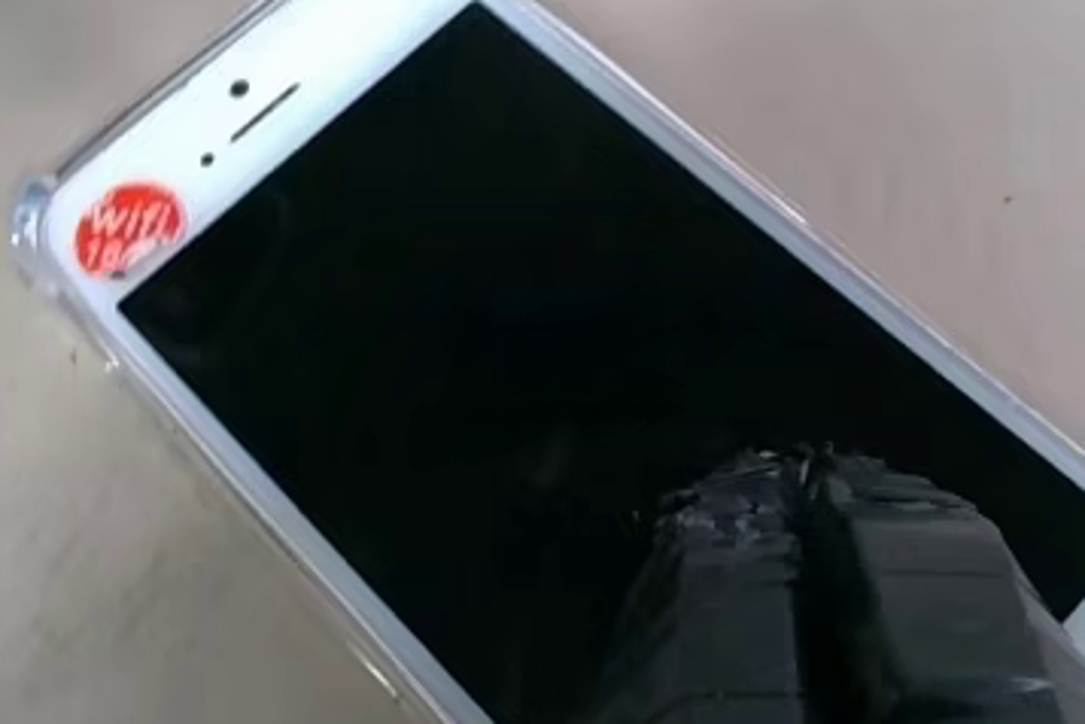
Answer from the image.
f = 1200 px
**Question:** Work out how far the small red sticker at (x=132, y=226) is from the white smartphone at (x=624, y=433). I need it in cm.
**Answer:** About 5.6 cm

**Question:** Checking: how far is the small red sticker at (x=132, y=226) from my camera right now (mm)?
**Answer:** About 121 mm

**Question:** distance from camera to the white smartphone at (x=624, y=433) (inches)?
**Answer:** About 4.4 in

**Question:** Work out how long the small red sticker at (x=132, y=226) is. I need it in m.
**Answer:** About 0.012 m

